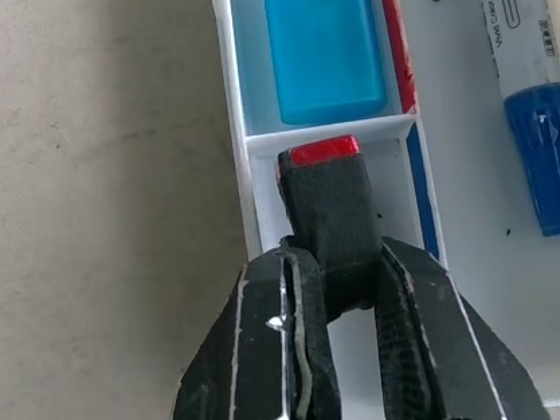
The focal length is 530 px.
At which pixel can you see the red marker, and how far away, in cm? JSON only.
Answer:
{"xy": [328, 199], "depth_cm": 9.4}

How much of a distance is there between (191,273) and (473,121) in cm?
7.7

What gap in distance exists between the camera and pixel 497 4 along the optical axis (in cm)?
12.6

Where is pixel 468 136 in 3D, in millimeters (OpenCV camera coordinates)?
(45, -18, 126)

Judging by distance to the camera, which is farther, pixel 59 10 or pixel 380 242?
pixel 59 10

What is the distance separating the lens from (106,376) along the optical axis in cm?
12.5

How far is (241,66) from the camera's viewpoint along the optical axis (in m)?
0.125

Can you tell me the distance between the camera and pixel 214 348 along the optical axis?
0.220 ft

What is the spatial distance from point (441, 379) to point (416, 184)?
0.062 m

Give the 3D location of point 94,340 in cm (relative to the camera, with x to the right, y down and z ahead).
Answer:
(-4.4, 3.1, 12.6)

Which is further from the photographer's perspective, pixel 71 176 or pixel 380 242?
pixel 71 176

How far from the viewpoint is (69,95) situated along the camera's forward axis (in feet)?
0.435

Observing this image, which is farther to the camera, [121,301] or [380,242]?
[121,301]

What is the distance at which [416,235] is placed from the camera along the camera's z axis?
0.120 metres

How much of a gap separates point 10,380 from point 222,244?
6.0 centimetres

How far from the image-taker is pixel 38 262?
128mm

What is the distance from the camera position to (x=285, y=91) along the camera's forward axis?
118mm

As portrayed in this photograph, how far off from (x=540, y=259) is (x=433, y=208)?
0.030 meters
